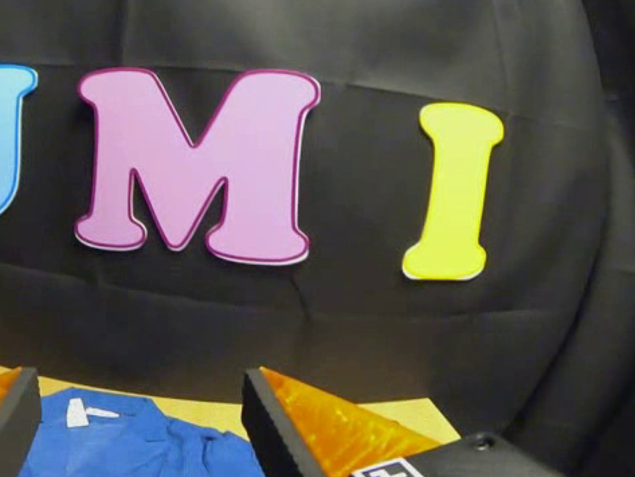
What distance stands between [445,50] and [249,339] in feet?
1.948

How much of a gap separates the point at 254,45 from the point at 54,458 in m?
0.706

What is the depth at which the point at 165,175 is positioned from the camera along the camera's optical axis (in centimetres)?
56.6

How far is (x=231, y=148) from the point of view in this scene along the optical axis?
1.880 feet

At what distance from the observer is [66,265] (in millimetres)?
576

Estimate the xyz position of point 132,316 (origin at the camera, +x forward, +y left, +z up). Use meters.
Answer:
(0.614, 0.278, -0.145)

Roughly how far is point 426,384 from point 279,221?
444 millimetres

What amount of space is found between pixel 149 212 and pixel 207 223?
0.086m

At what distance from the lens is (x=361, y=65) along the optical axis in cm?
58.7

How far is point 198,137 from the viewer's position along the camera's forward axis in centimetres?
56.3

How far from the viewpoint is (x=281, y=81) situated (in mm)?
565

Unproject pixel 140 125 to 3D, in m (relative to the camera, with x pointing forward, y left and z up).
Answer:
(0.543, 0.244, 0.181)

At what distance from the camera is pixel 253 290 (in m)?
0.631

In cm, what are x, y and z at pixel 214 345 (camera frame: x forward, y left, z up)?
(64.9, 15.1, -19.4)

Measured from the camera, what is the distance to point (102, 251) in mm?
580

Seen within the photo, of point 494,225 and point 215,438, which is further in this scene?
point 494,225

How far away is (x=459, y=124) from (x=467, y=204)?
13.6 centimetres

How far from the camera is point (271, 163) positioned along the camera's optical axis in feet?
1.926

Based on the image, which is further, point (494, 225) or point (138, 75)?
point (494, 225)

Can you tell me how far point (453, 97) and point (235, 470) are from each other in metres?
0.672
